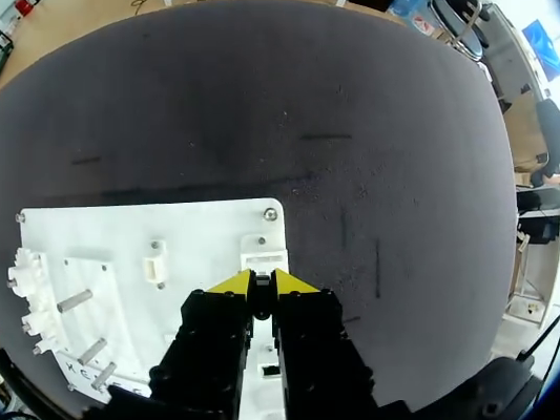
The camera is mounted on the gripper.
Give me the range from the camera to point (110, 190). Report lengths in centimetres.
14.7 centimetres.
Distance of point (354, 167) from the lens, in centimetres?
17.9 centimetres.
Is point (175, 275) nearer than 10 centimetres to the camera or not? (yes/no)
No.
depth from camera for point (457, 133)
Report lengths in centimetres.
20.2 centimetres.
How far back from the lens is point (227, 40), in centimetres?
16.0 centimetres.
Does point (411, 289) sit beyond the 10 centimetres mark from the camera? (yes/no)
Yes.
